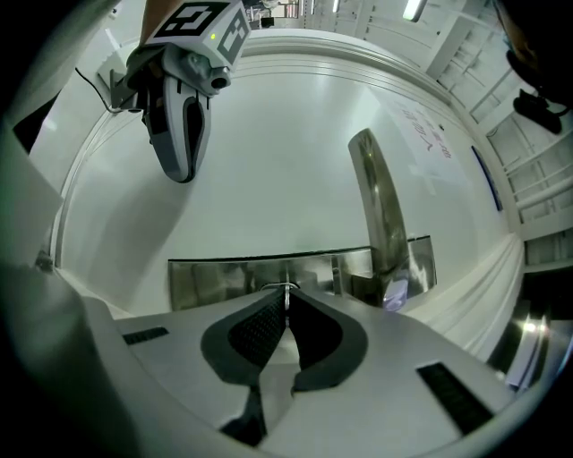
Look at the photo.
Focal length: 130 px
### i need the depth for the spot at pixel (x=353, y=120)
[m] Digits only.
0.163

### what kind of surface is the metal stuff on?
It's on a smooth, white, slightly glossy surface with a raised rim.

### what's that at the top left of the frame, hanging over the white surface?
It's another gripper, grey and black with a black-and-white square marker on it.

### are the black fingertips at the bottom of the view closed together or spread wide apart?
They're closed or nearly closed, with their tips together.

